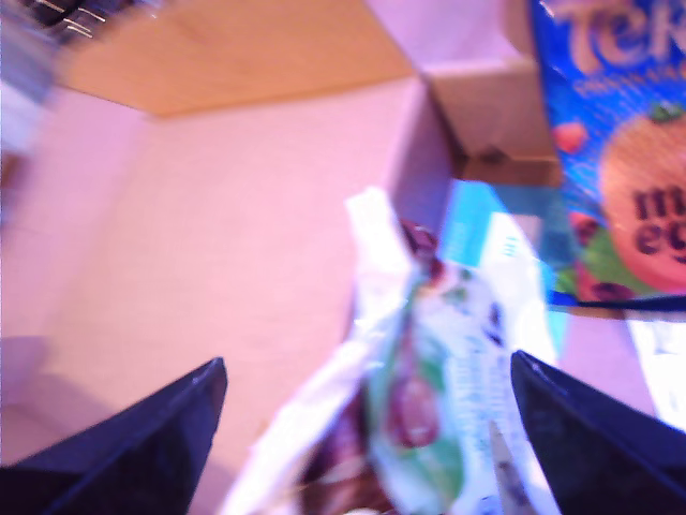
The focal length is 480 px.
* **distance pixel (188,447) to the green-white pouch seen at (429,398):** 3.1 inches
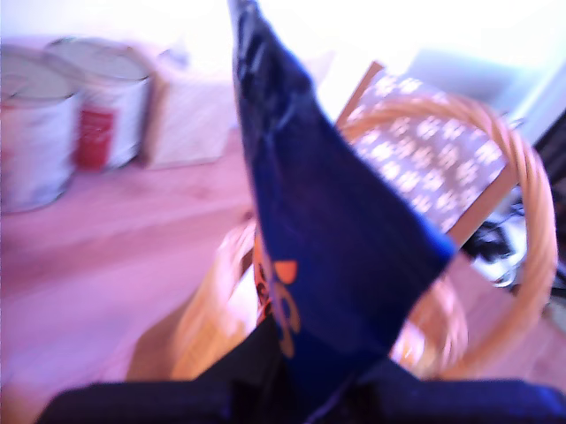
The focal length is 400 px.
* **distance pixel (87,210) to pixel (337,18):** 21.6 inches
